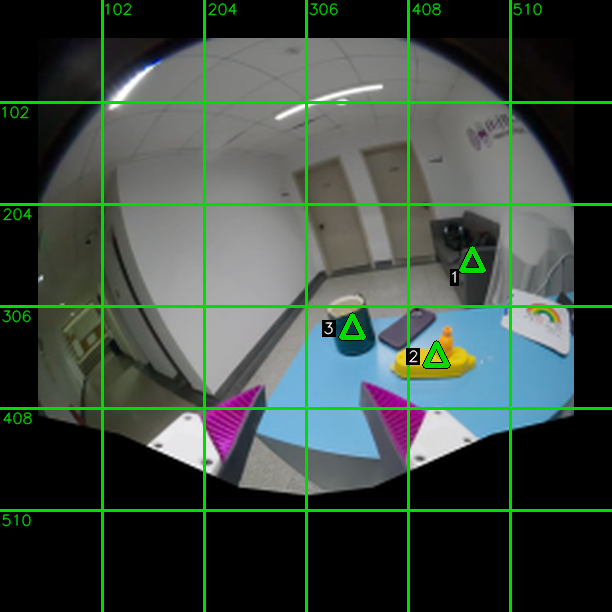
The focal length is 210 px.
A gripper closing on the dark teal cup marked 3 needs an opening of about 8.1 cm.
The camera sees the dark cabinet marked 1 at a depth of 127.4 cm.
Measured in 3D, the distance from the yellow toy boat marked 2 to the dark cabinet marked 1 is 152.3 cm.
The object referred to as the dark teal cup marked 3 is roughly 14.5 cm long.
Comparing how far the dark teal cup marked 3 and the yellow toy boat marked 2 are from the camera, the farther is the dark teal cup.
